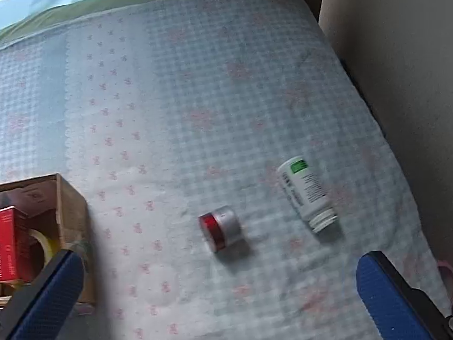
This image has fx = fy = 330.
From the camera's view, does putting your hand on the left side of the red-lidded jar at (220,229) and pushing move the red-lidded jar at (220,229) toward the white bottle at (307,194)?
Yes.
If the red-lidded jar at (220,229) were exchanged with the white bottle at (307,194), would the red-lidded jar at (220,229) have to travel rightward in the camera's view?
Yes.
